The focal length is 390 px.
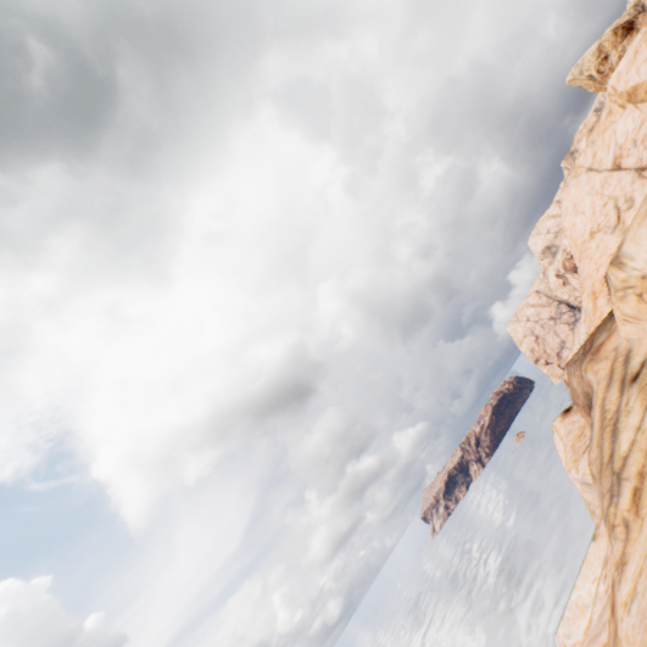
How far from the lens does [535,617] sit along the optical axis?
202ft

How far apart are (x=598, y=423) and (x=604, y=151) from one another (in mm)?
16967

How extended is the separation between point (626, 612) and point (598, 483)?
168 inches

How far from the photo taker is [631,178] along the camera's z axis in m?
18.3

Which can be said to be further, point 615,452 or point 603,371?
point 603,371

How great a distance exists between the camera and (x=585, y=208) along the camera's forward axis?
21400 mm

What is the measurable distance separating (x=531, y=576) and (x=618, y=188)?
3065 inches

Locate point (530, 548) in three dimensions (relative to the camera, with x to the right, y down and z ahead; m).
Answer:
(42.74, 45.70, 79.41)

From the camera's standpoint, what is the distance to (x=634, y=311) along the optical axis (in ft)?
32.6

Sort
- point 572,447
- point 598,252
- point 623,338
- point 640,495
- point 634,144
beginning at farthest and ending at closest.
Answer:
1. point 572,447
2. point 598,252
3. point 634,144
4. point 623,338
5. point 640,495

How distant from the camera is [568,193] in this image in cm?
2349

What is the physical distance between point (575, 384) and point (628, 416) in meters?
5.12

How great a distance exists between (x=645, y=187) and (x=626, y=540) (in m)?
17.0

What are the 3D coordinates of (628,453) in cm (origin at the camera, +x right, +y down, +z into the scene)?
(736, 310, 916)

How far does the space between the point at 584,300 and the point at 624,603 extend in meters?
18.2

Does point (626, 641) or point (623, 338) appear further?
point (623, 338)

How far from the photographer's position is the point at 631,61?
642 inches

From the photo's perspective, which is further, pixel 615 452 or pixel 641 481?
pixel 615 452

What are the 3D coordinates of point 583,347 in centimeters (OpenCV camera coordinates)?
(1000, 88, 1454)

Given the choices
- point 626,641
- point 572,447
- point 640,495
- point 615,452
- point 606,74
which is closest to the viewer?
point 626,641

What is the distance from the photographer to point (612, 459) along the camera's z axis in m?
9.70

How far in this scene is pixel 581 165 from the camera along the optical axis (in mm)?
22345

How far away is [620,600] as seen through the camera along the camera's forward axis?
7062mm
